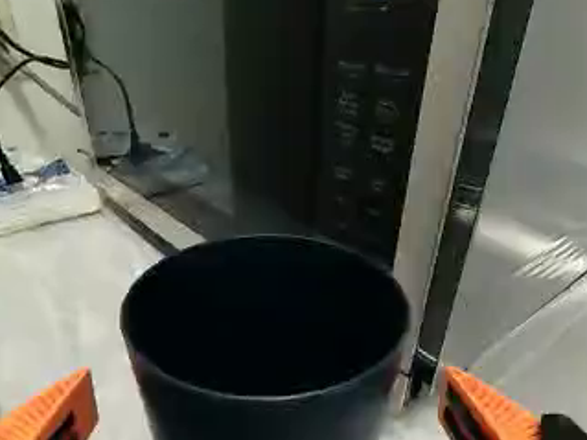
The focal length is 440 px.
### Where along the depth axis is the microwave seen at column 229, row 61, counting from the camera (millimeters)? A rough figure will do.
294mm

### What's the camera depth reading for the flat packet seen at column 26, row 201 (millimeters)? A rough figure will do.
556mm

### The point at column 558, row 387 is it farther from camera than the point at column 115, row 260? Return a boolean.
false

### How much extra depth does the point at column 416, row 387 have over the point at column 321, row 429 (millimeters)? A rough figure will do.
157mm

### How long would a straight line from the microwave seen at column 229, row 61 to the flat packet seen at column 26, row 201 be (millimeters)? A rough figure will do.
409mm

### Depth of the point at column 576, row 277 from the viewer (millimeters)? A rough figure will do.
413mm

